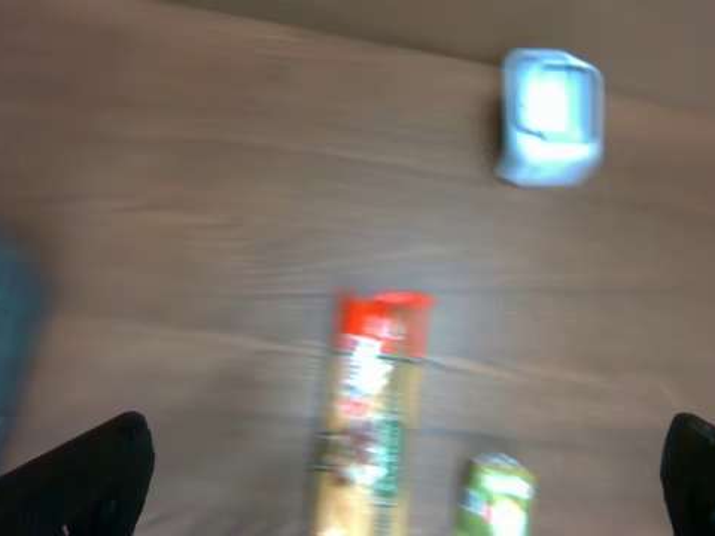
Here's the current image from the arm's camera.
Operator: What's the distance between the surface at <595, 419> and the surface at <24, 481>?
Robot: 0.54 m
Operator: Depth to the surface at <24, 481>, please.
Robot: 0.07 m
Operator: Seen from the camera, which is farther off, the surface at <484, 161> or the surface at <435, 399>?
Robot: the surface at <484, 161>
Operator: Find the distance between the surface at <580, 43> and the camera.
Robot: 0.55 m
